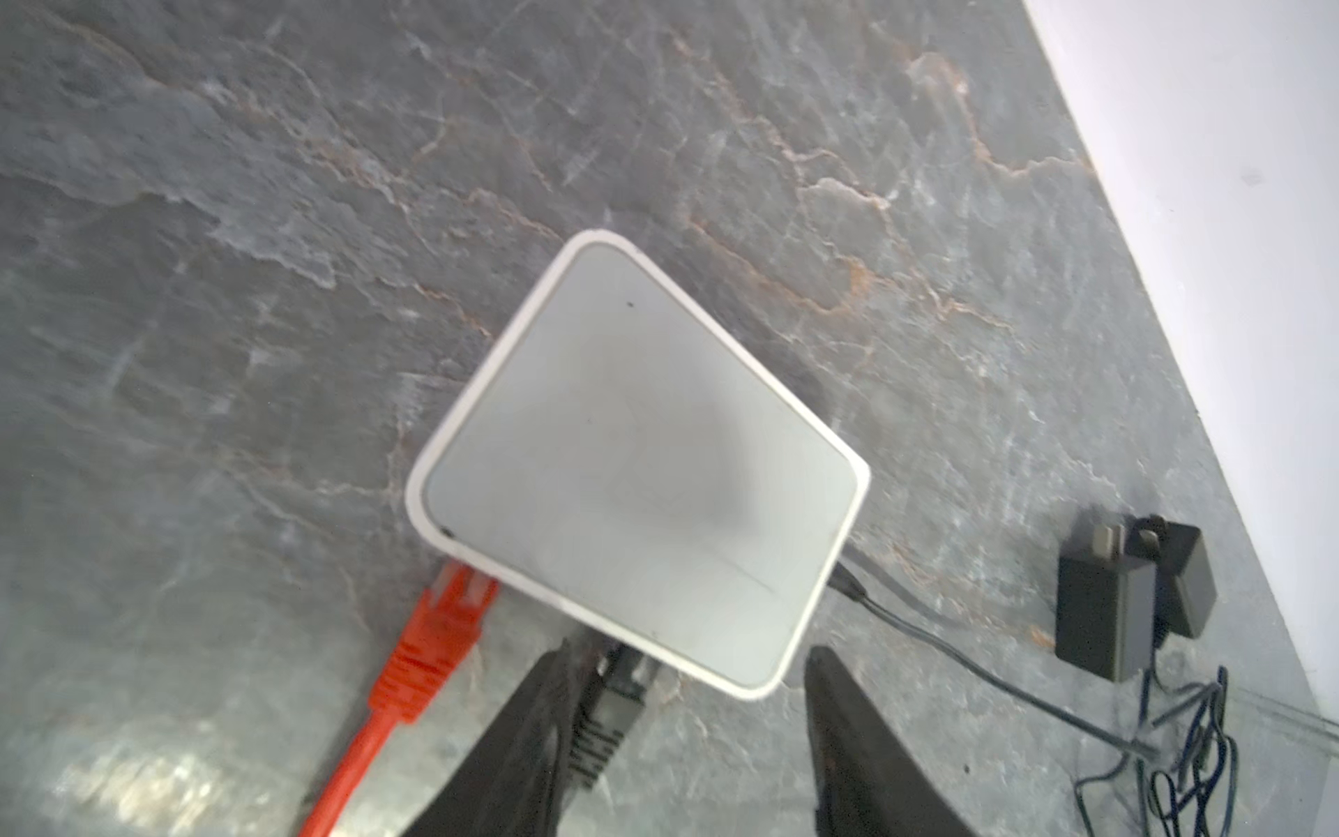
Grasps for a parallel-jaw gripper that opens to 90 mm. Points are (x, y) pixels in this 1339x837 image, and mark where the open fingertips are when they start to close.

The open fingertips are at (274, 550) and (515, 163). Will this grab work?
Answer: No

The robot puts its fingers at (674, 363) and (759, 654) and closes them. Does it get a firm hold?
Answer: No

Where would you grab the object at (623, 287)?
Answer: [[571, 644], [741, 338]]

